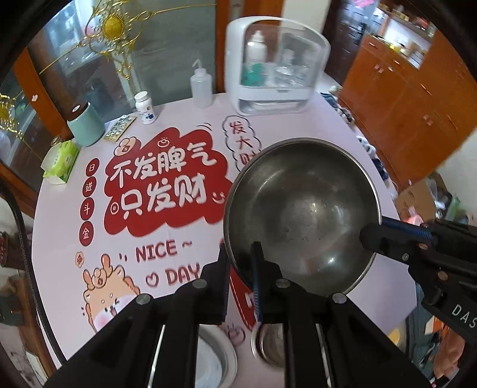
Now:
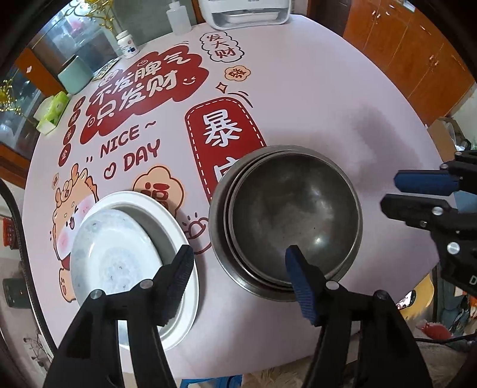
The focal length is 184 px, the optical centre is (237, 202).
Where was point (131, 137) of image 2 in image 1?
[169, 252]
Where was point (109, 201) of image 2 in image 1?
hidden
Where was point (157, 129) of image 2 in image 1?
[195, 252]
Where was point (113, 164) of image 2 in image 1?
[155, 274]
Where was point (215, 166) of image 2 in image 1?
[246, 293]
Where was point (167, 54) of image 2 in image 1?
[189, 141]
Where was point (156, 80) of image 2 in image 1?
[184, 182]
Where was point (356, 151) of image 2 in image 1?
hidden
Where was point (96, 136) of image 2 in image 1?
[126, 232]
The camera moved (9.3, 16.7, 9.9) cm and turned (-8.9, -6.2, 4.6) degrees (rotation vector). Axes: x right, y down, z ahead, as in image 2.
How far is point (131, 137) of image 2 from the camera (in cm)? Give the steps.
In image 1: (169, 252)
Lens distortion: too large to triangulate
Estimated depth ≈ 26.7 cm
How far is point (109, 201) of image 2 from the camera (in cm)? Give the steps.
In image 1: hidden, so can't triangulate
Estimated depth ≈ 21.7 cm
